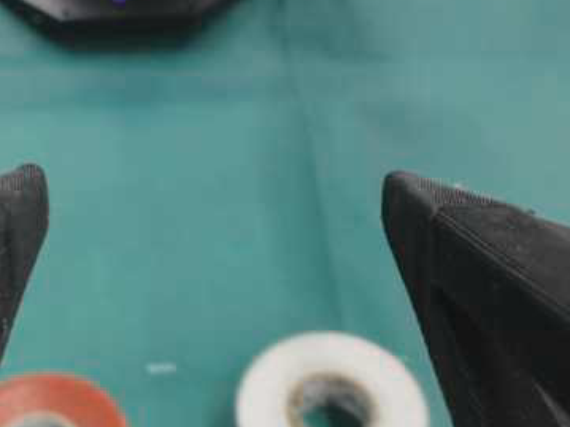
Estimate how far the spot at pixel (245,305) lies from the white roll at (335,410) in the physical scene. 7.0 cm
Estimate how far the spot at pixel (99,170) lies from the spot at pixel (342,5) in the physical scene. 21.5 cm
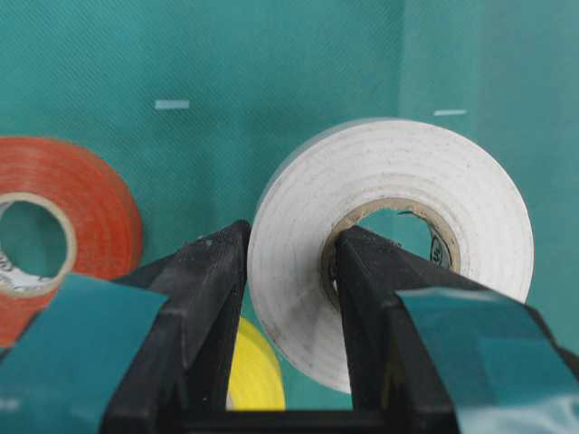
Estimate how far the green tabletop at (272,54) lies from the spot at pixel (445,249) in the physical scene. 10.3 cm
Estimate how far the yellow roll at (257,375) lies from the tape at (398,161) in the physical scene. 10.6 cm
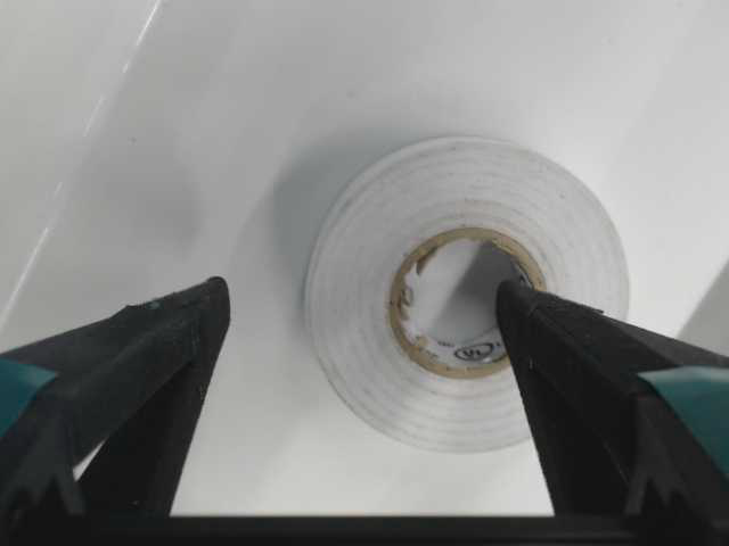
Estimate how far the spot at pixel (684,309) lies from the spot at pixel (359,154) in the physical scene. 9.4 cm
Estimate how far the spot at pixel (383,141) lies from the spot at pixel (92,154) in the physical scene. 6.8 cm
